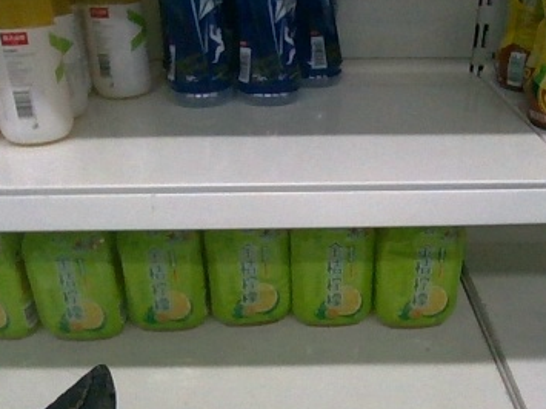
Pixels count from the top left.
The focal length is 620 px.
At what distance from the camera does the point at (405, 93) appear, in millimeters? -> 717
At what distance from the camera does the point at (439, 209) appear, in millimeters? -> 492
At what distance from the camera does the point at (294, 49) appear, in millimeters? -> 674
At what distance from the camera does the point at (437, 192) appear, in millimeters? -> 488
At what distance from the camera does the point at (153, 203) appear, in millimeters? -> 496
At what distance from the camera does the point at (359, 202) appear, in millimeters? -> 492
